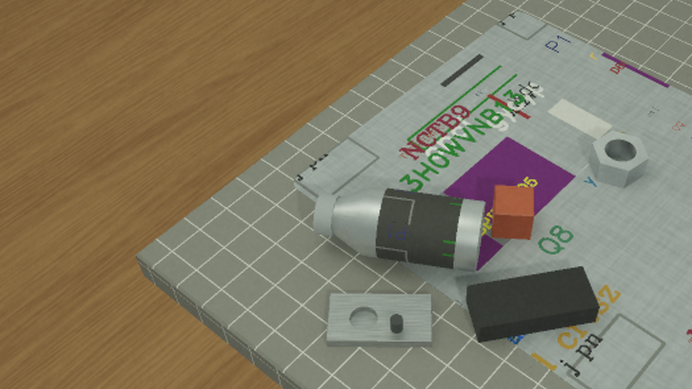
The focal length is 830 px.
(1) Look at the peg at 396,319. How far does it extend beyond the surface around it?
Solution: 0.4 inches.
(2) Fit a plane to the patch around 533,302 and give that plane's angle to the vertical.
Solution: 90 degrees.
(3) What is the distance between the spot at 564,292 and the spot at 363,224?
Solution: 5.7 inches.
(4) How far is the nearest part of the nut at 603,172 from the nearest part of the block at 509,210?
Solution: 2.5 inches.
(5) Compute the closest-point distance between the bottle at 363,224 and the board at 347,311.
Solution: 0.8 inches.
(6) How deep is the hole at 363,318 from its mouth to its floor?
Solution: 0.2 inches.
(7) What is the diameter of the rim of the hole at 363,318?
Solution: 0.8 inches.
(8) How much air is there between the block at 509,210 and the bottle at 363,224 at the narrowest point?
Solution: 0.3 inches.
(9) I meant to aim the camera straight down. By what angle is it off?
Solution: 42 degrees.
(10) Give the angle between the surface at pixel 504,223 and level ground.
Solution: 90 degrees.
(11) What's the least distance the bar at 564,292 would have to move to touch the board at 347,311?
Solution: 0.9 inches.
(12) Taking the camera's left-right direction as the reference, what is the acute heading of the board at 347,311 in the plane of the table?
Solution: 4 degrees.
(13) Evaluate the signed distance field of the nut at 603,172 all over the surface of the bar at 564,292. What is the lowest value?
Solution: 3.9 inches.
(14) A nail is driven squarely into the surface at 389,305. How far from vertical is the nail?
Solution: 0 degrees.
